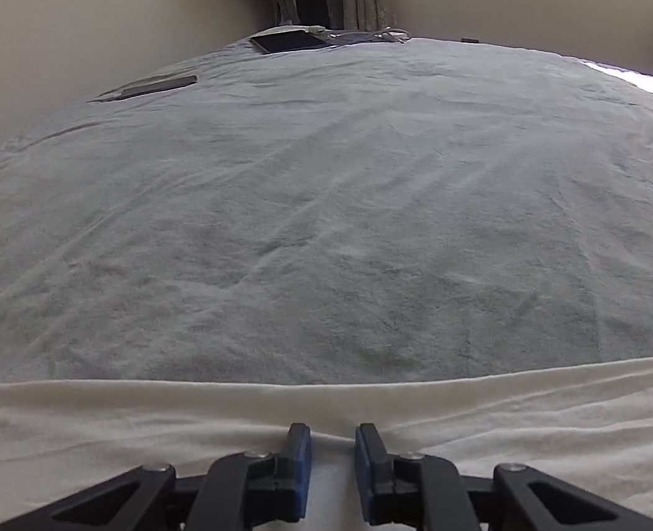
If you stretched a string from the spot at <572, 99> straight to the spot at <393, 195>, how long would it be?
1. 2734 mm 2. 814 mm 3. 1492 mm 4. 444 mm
4
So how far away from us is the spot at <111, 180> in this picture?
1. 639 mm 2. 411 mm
2
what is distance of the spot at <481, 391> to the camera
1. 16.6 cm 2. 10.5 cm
1
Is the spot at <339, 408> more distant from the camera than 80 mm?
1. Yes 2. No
1
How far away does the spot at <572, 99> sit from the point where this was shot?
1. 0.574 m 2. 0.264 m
1
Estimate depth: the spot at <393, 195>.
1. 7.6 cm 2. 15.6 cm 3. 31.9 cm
3
